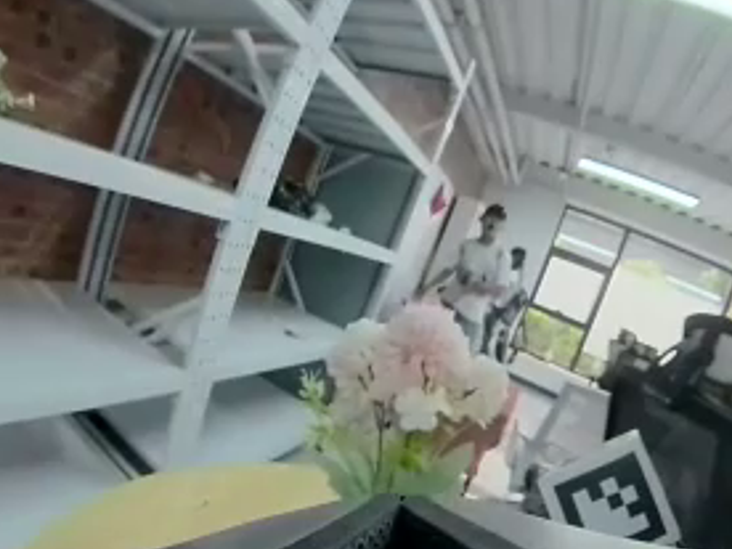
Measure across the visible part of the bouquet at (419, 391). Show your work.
Physical span ≈ 12.4 cm
Opposite edges: (333, 478), (466, 345)
Apparent span = √((466 − 333)² + (478 − 345)²) = 188 px
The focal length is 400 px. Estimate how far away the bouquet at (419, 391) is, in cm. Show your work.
Distance from the camera = focal length × physical span ÷ apparent span = 400 × 12.4 ÷ 188 = 26.4 cm
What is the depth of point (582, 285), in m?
5.333
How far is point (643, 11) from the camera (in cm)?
183.5
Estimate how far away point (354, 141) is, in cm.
178.2
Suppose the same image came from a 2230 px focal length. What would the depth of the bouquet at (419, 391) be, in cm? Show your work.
Distance from the camera = focal length × physical span ÷ apparent span = 2230 × 12.4 ÷ 188 = 147.1 cm
